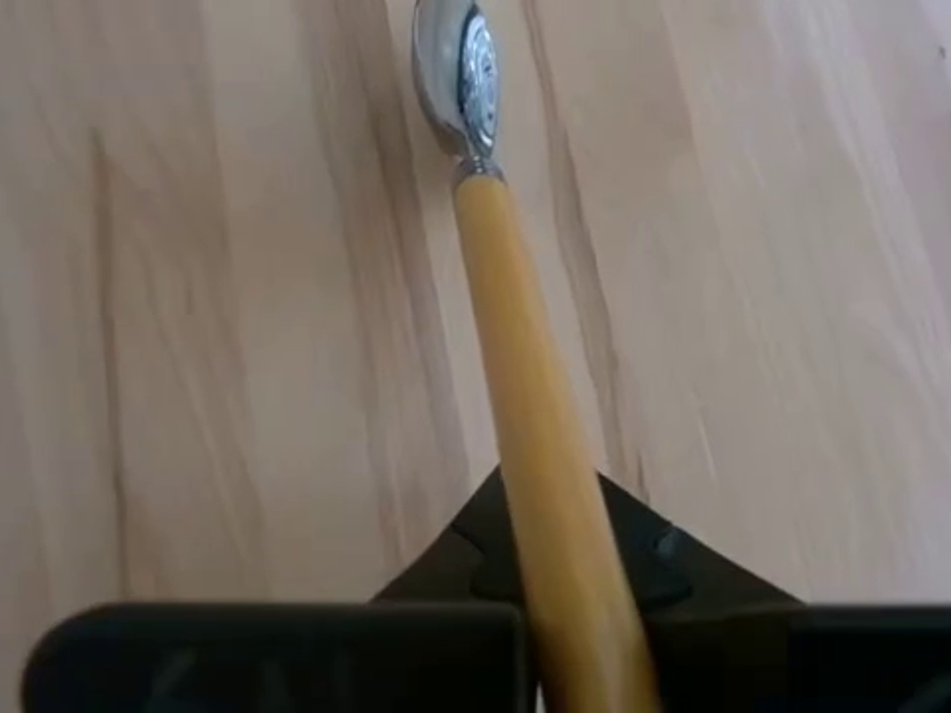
The picture puts the orange handle at (581, 607) at a depth of 5.9 centimetres.
